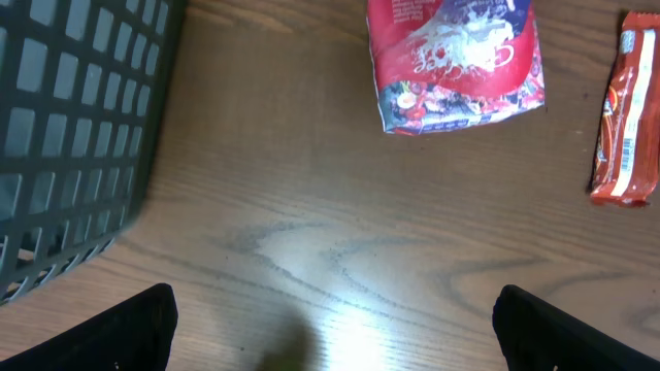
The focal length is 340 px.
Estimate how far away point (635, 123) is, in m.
0.310
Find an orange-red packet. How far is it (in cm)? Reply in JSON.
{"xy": [624, 180], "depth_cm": 31.2}
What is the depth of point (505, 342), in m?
0.090
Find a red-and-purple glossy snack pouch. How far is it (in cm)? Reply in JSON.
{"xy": [457, 52], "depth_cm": 26.2}
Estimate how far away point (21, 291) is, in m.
0.213
